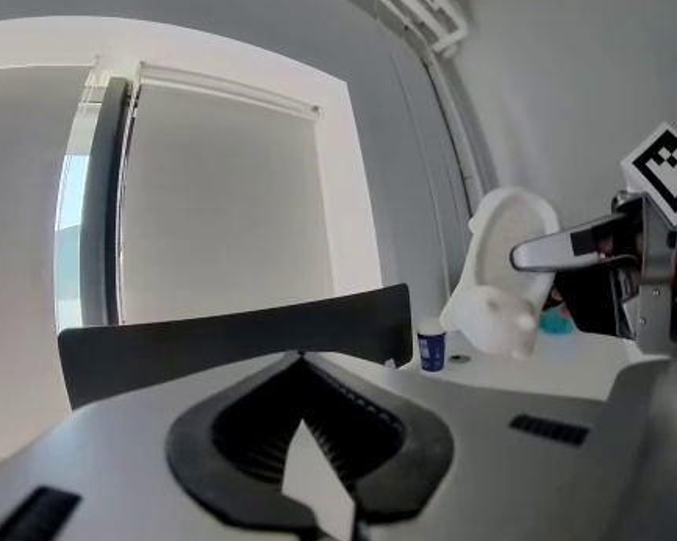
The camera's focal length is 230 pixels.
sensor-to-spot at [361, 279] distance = 81.6cm.
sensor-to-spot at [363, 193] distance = 77.0cm.
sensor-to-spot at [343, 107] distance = 78.5cm.
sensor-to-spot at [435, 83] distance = 153.5cm.
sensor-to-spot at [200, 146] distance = 58.8cm.
